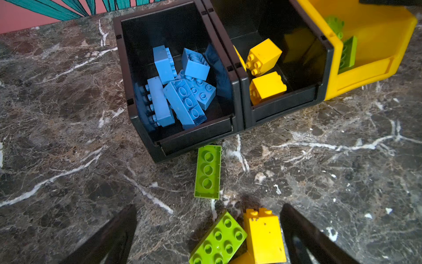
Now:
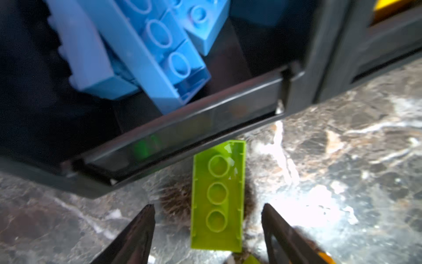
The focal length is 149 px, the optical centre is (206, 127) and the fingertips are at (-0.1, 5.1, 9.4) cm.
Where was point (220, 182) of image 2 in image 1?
[209, 165]
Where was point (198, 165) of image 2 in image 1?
[200, 156]
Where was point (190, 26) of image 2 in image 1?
[199, 100]
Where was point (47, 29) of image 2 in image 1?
[146, 98]
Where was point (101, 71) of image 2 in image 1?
[166, 114]
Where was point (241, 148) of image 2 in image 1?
[219, 149]
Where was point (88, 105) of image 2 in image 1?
[156, 127]
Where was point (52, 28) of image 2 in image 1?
[149, 98]
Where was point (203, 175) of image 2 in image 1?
[202, 160]
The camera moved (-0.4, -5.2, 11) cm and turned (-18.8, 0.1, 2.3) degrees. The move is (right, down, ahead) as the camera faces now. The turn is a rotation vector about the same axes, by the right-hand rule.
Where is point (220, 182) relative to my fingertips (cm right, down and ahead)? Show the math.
Match in image 1: (209, 165)
Lens distortion: small
Without the rotation = (209, 165) rotated by (18.8, -0.1, -2.3) degrees = (209, 115)
Parallax in y = 115 − 182 = -67 px
Pixels from centre = 115 − 127 = -12 px
Depth = (focal length × move down − pixels from centre × move ahead) ÷ parallax = (149 × (-5.2) − (-12) × 11) ÷ (-67) = (-774.8 − (-132)) ÷ (-67) = -642.8 ÷ (-67) = 9.6 cm
Right of the camera ≈ 0.9 cm
Down from the camera ≈ 3.3 cm
From the fingertips = (right, down, depth) − fingertips = (0.9, 3.3, 9.6) − (-0.1, 5.1, 9.4) = (1.0, -1.8, 0.2) cm
Would the fingertips close on that exact spot? maybe
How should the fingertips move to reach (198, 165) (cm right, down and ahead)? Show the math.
Match in image 1: (200, 156)
Lens distortion: small
Without the rotation = (200, 156) rotated by (18.8, -0.1, -2.3) degrees = (200, 107)
Parallax in y = 107 − 165 = -58 px
Pixels from centre = 107 − 127 = -20 px
Depth = (focal length × move down − pixels from centre × move ahead) ÷ parallax = (149 × (-5.2) − (-20) × 11) ÷ (-58) = (-774.8 − (-220)) ÷ (-58) = -554.8 ÷ (-58) = 9.6 cm
Right of the camera = (x − centre x) × depth ÷ focal length = (198 − 206) × 9.6 ÷ 149 = -0.5 cm
Down from the camera = (y − centre y) × depth ÷ focal length = (165 − 127) × 9.6 ÷ 149 = 2.4 cm
From the fingertips = (right, down, depth) − fingertips = (-0.5, 2.4, 9.6) − (-0.1, 5.1, 9.4) = (-0.4, -2.7, 0.2) cm
Would the fingertips close on that exact spot? no
